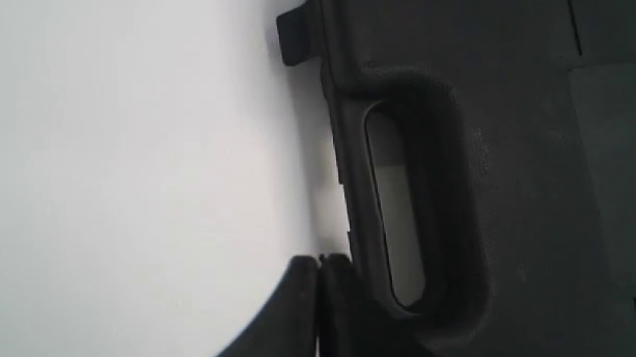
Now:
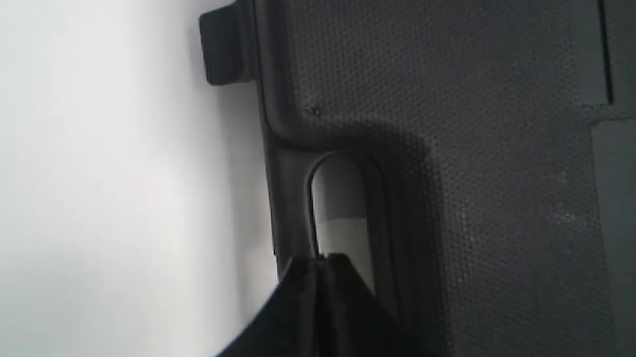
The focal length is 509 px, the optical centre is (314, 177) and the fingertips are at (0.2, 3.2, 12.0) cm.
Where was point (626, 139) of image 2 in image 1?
[594, 81]
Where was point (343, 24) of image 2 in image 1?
out of view
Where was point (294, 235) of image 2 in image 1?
[357, 162]
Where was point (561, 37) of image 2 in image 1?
[541, 6]
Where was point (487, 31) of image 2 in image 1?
[489, 3]
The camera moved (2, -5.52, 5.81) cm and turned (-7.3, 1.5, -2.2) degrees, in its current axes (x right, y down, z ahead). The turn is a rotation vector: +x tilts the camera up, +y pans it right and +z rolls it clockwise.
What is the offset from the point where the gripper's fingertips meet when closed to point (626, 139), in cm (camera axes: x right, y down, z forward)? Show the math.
In image 1: (594, 81)
Lens distortion: small
Corrected for the turn = (594, 81) rotated by (7.3, -1.5, 2.2) degrees = (590, 25)
Disparity in y = 25 − 139 = -114 px
Pixels from centre = 25 − 177 = -152 px
Depth = (focal length × move down − pixels from centre × move ahead) / disparity = (509 × (-5.52) − (-152) × 5.81) / (-114) = (-2809.68 − (-883.12)) / (-114) = -1926.56 / (-114) = 16.9 cm
Right of the camera ≈ 10.2 cm
Down from the camera ≈ -1.2 cm
Offset = (right, down, depth) − fingertips = (10.2, -1.2, 16.9) − (0.2, 3.2, 12.0) = (10.0, -4.4, 4.9) cm
If I closed now, would that point be between the fingertips? no
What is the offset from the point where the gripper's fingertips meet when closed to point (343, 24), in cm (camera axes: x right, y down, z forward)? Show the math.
In image 1: out of view, so can't triangulate
Estimated depth ≈ 15.3 cm
Right of the camera = (x − centre x) × depth / focal length = (343 − 314) × 15.3 / 509 = 0.9 cm
Down from the camera = (y − centre y) × depth / focal length = (24 − 177) × 15.3 / 509 = -4.6 cm
Offset = (right, down, depth) − fingertips = (0.9, -4.6, 15.3) − (0.2, 3.2, 12.0) = (0.7, -7.8, 3.3) cm
If I closed now, would that point be between the fingertips? no
